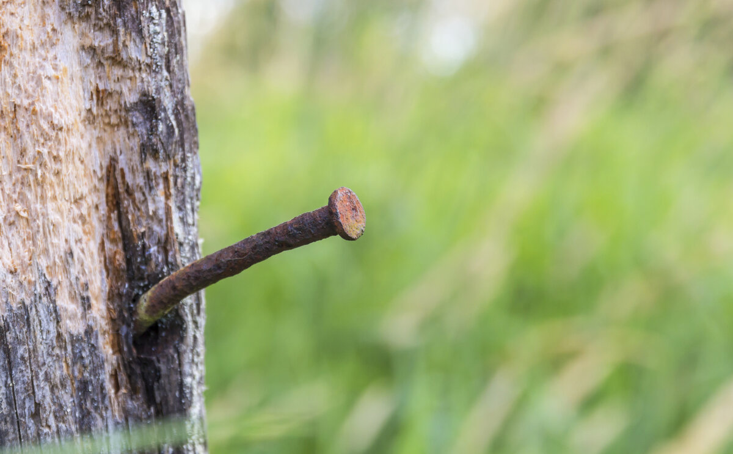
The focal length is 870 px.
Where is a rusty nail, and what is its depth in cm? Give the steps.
Position in the image: (253, 253)
Endpoints: (136, 308), (360, 205)
Span in pixels = sqrt((360 - 136)**2 + (308 - 205)**2) = 247 px
Physical span ~ 4.7 cm
Distance from the camera = focal length * physical span / span in pixels = 870 * 4.7 / 247 = 16.6 cm
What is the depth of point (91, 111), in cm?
17.7
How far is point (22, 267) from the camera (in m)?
0.17
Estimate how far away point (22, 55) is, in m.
0.17
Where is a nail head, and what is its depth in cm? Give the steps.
Position in the image: (347, 213)
Endpoints: (338, 187), (355, 239)
Span in pixels = sqrt((355 - 338)**2 + (239 - 187)**2) = 55 px
Physical span ~ 1.0 cm
Distance from the camera = focal length * physical span / span in pixels = 870 * 1.0 / 55 = 15.8 cm
